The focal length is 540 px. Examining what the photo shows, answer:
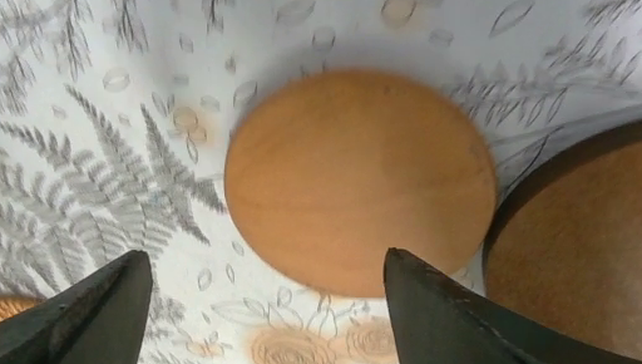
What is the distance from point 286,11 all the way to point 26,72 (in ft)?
0.32

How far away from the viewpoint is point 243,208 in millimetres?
193

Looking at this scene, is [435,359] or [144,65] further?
[144,65]

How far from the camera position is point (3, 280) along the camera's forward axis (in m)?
0.25

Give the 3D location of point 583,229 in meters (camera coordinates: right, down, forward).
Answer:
(0.078, 0.014, 0.170)

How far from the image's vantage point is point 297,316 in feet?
0.75

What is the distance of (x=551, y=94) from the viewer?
15.9 centimetres

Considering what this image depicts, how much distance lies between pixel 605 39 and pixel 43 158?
193mm

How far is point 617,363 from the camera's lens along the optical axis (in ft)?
0.25

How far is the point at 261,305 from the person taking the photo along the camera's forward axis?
22.9 centimetres

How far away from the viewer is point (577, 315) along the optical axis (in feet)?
0.62

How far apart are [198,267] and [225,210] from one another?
1.40 inches

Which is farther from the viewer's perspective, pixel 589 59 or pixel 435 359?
pixel 589 59

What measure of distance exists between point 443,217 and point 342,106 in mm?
51

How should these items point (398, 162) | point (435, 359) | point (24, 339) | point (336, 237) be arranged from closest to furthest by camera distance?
point (24, 339) → point (435, 359) → point (398, 162) → point (336, 237)

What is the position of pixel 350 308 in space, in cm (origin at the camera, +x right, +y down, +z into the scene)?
(1.1, 5.1, 22.2)

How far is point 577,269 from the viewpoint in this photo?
0.18 metres

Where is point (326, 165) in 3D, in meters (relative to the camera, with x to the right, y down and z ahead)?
(0.001, -0.005, 0.179)

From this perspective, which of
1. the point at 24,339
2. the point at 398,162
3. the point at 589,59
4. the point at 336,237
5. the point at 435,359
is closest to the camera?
the point at 24,339

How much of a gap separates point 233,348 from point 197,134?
11.4 centimetres

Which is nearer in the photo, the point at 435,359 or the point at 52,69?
the point at 435,359

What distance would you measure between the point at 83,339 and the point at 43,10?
121mm

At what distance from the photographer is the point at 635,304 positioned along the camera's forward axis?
0.18 metres
